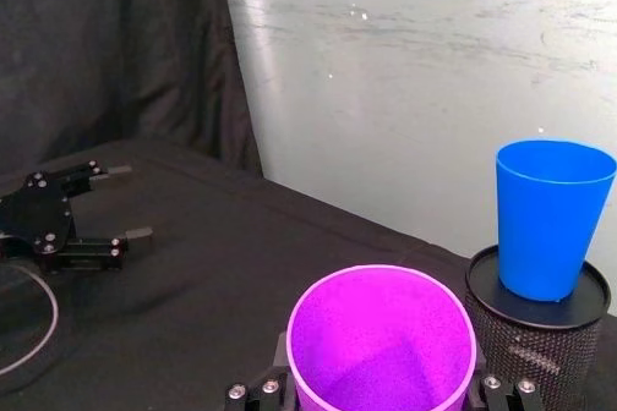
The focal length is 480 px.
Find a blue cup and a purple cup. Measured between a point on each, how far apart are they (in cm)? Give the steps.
Blue cup: at (531, 182), depth ≈ 24.8 cm
Purple cup: at (382, 341), depth ≈ 16.9 cm
Difference across the image ≈ 10.1 cm
Depth difference = 24.8 − 16.9 = 7.9 cm
Straight-line distance = √(difference across the image² + depth difference²) = √(10.1² + 7.9²) = 12.8 cm
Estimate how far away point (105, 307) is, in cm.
44.2
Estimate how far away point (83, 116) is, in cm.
80.7
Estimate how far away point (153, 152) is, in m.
0.791
